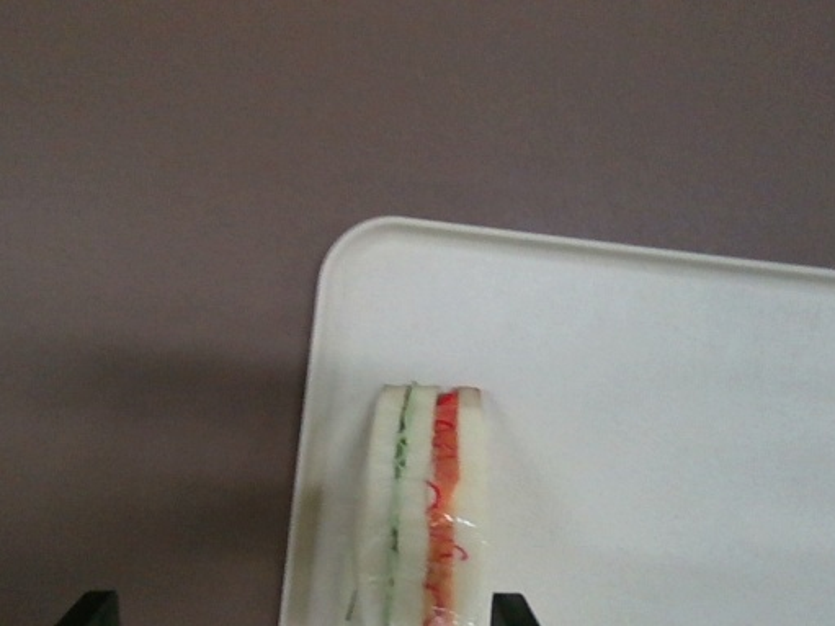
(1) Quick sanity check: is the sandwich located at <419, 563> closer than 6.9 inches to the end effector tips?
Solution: yes
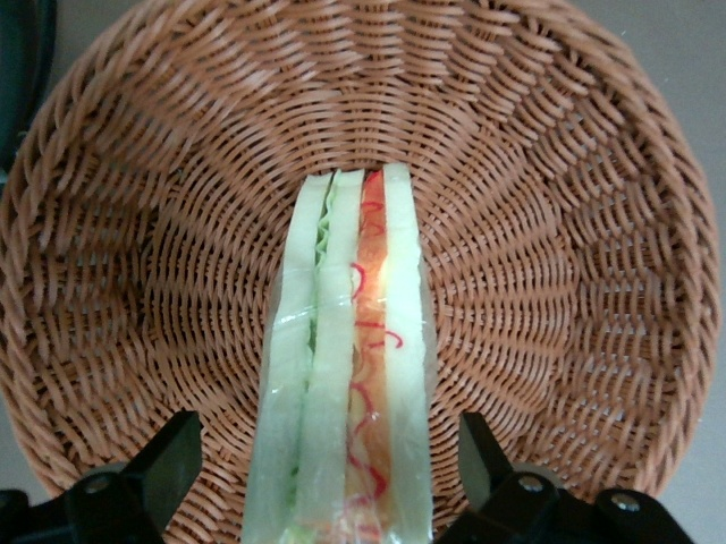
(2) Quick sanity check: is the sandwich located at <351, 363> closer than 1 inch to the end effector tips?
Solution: no
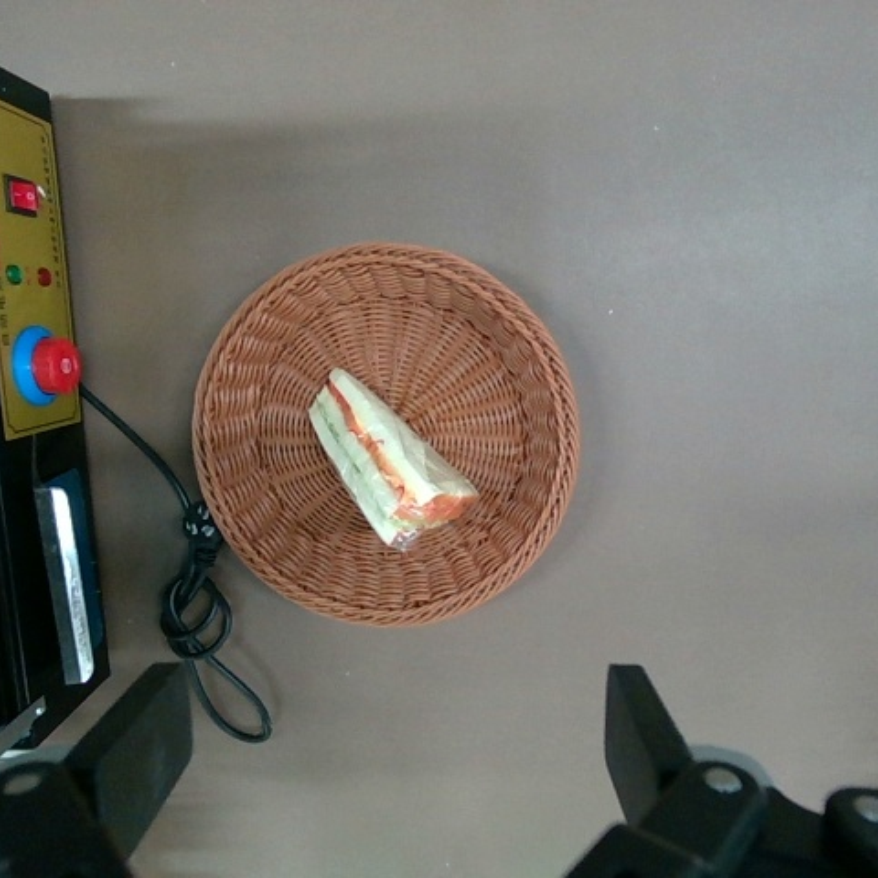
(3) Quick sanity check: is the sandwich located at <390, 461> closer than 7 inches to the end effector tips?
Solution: no
